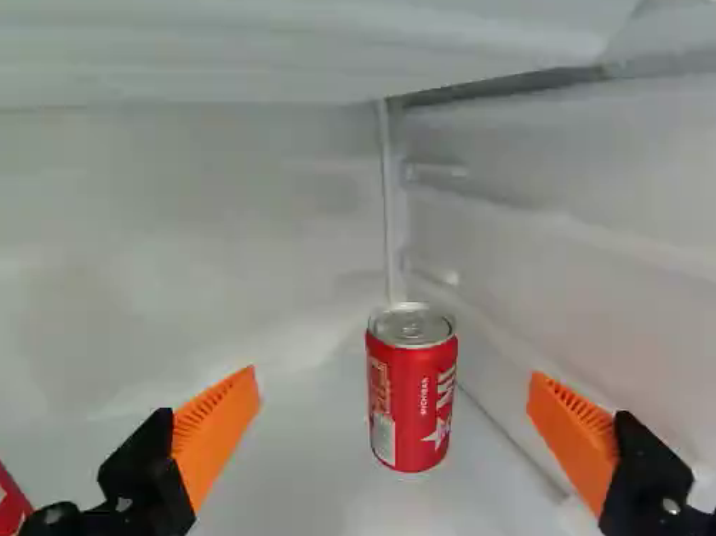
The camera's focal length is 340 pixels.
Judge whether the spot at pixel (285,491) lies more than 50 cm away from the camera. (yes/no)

no

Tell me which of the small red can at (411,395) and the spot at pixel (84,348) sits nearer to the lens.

the small red can at (411,395)

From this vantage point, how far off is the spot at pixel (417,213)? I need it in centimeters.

~32 cm

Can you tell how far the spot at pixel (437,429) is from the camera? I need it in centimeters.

~20 cm

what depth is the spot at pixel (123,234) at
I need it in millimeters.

~283 mm

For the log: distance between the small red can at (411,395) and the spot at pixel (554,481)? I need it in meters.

~0.12 m

